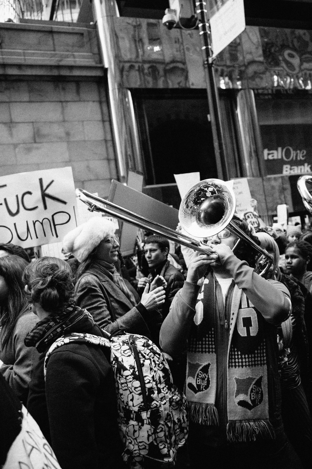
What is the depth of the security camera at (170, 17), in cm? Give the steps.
Opposite edges: (170, 8), (170, 29)
Actual size ≈ 34.5 cm
Size in pixels = 29 - 8 = 21 px
Focal length ≈ 450 px
Distance from the camera = focal length · actual size / size in pixels = 450 · 34.5 / 21 = 739.3 cm
